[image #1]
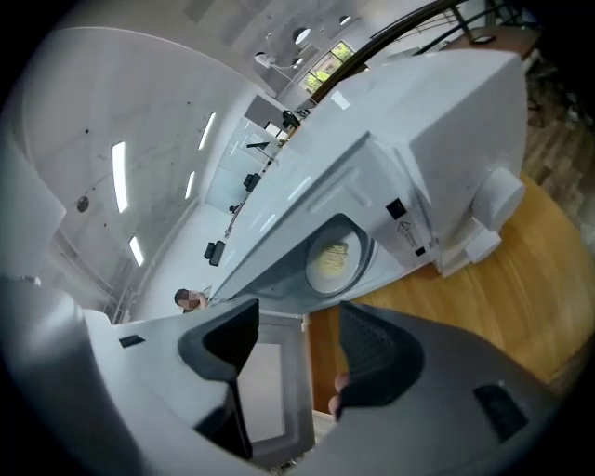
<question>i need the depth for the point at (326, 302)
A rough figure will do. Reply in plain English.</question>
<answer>Roughly 27 cm.</answer>
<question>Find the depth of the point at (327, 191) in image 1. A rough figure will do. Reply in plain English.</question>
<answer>About 8 cm from the camera.</answer>
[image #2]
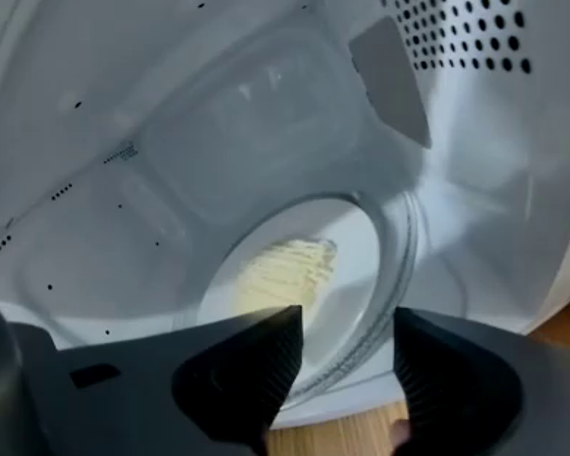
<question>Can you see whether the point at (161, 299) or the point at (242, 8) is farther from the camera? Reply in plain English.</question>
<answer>The point at (161, 299) is the more distant one.</answer>
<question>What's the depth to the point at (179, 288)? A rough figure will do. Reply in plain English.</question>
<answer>Somewhere near 23 cm.</answer>
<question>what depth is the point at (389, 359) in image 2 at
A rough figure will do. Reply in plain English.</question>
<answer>Roughly 9 cm.</answer>
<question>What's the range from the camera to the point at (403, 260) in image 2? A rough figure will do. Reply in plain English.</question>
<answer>Around 11 cm.</answer>
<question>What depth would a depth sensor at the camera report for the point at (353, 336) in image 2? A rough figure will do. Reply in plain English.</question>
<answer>I'd estimate 10 cm.</answer>
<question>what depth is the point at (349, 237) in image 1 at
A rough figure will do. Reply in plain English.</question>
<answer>It's about 27 cm away.</answer>
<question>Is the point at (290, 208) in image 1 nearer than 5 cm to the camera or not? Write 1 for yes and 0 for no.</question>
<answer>0</answer>
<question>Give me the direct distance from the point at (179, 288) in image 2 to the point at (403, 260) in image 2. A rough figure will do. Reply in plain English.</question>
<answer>It comes to 22 cm.</answer>
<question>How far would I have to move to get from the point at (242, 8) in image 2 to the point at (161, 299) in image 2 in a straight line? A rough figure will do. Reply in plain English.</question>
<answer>Estimated: 29 cm.</answer>
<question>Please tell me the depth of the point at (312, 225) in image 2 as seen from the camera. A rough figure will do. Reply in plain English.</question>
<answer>Around 16 cm.</answer>
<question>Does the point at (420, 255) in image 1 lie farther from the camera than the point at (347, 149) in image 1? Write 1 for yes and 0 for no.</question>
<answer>1</answer>
